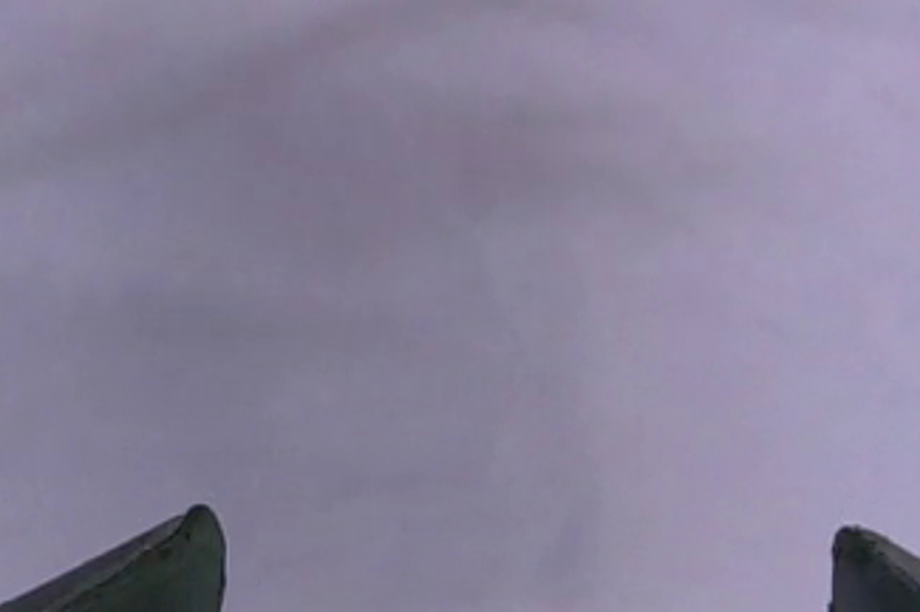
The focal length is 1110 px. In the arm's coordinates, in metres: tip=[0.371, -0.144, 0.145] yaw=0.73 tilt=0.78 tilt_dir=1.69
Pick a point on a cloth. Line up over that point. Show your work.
Cloth: at (632, 168)
Spot straight below the gripper: (269, 361)
Gap right in the image ≈ 0.097 m
Gap up in the image ≈ 0.042 m
Image right, in the arm's axes = (cos(yaw), sin(yaw)) = (cos(0.73), sin(0.73)) = (0.745, 0.667)
Image up, in the arm's axes = (-sin(yaw), cos(yaw)) = (-0.667, 0.745)
Move = gap right × image right + gap up × image up = 0.097 × (0.745, 0.667) + 0.042 × (-0.667, 0.745) = (0.044, 0.096) m
Target = tip + move = (0.371, -0.144) + (0.044, 0.096) = (0.415, -0.048) m
Length of the move = √(0.044² + 0.096²) = 0.106 m
Lined up before the move (within 0.02 m)? 0.106 ≥ 0.02, so no
